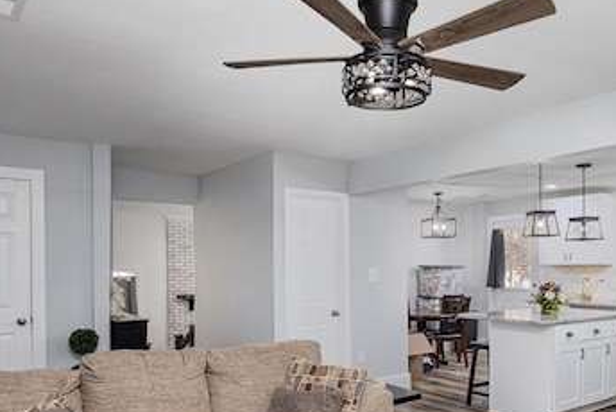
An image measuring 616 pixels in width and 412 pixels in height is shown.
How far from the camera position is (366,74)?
6.22ft

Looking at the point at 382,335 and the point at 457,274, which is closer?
the point at 382,335

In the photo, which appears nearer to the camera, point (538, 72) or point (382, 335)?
point (538, 72)

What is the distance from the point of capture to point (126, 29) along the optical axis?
297 cm

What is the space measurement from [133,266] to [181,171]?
3392 millimetres

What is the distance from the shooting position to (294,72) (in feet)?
11.5

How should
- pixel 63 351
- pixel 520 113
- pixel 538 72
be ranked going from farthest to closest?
1. pixel 63 351
2. pixel 520 113
3. pixel 538 72

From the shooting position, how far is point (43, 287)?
522cm

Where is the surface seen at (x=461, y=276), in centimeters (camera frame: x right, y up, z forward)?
(270, -125, 938)

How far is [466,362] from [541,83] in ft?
17.3

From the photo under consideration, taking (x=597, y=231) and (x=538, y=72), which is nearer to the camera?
(x=538, y=72)

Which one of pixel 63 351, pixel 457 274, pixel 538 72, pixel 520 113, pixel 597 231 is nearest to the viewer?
pixel 538 72

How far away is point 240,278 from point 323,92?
2873 millimetres

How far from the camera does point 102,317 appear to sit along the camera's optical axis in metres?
5.44

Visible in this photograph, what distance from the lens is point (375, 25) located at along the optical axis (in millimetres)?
1953

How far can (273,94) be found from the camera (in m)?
3.90

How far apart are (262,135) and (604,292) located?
5316mm

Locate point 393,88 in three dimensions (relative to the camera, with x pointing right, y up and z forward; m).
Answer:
(0.30, 0.39, 1.91)

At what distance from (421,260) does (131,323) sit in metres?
4.88

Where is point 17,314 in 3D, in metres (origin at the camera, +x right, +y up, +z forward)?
(-2.60, -1.00, 5.11)

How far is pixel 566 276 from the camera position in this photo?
306 inches

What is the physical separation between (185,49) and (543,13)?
2019mm

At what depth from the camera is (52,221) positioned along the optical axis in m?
5.40
